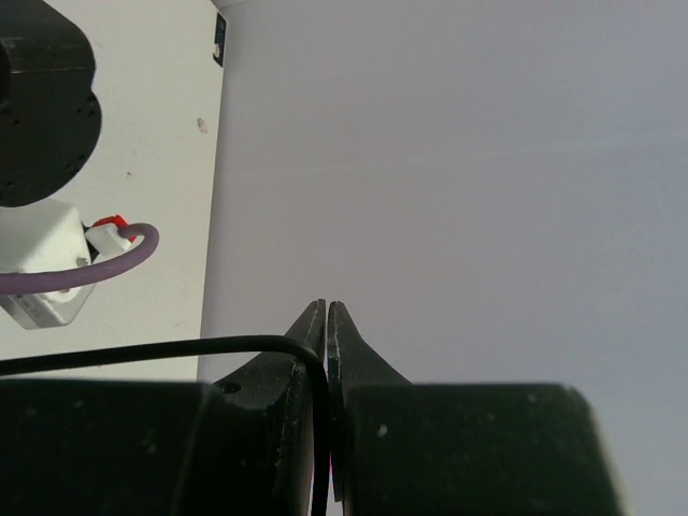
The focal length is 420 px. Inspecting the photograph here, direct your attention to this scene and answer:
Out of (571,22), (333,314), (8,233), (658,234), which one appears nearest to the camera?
(333,314)

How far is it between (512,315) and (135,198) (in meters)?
0.613

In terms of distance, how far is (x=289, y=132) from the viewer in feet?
2.684

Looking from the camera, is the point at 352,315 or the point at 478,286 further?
the point at 352,315

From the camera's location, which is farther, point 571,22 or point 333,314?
point 571,22

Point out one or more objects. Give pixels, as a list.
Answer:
- thin cable [160, 350]

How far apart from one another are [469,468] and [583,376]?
2.262ft

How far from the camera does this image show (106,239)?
0.784 feet

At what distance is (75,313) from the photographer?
0.230 metres

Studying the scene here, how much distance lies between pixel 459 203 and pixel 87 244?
578 mm

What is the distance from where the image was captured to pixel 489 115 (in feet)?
2.307

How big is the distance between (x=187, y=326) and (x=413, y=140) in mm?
521

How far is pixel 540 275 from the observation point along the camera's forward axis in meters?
0.648

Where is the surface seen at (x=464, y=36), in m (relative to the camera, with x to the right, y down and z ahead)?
(0.211, -0.401, 0.732)

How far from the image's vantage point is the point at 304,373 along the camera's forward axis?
0.282 ft

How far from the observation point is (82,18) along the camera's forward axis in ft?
1.873

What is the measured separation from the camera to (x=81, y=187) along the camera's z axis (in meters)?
0.562

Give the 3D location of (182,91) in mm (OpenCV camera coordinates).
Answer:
(-295, -313, 759)
